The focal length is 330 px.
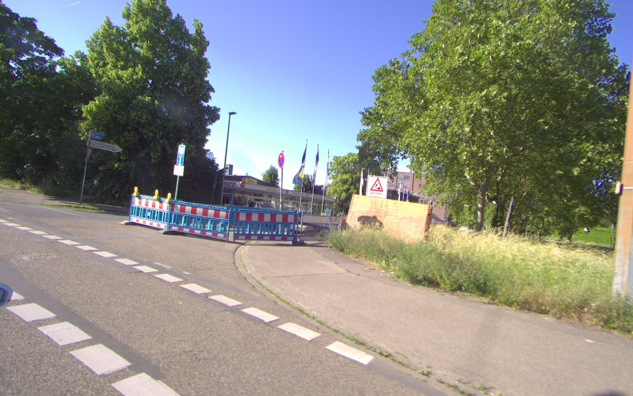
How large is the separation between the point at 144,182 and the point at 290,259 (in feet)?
49.0

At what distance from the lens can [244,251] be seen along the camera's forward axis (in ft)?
30.4

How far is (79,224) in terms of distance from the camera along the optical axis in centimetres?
1018

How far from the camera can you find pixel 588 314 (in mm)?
5378

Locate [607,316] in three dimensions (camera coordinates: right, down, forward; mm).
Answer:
(4675, 1705, 5258)

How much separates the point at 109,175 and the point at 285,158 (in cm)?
1332

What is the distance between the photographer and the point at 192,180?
21370 mm

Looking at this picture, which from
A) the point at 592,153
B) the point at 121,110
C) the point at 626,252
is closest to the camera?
the point at 626,252

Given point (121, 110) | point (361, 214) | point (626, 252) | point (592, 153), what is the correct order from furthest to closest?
point (121, 110), point (592, 153), point (361, 214), point (626, 252)

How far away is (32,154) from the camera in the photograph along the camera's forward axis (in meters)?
21.4

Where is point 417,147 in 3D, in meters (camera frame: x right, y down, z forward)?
(4.71, -2.67, 15.31)

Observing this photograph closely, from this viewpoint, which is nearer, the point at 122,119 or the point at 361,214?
the point at 361,214

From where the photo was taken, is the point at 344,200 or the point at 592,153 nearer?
the point at 592,153

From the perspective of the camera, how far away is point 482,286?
629cm

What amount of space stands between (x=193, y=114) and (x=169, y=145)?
2970 mm

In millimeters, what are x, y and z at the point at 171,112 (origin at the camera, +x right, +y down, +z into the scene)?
(-9483, -5854, 21041)

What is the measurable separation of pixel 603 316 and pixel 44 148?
94.0 feet

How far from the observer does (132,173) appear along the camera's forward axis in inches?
742

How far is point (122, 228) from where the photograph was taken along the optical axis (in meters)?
10.6

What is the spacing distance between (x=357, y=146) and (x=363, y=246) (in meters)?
16.3

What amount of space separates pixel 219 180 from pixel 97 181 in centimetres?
713

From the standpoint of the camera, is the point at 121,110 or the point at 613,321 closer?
the point at 613,321

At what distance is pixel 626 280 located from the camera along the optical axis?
5581 millimetres
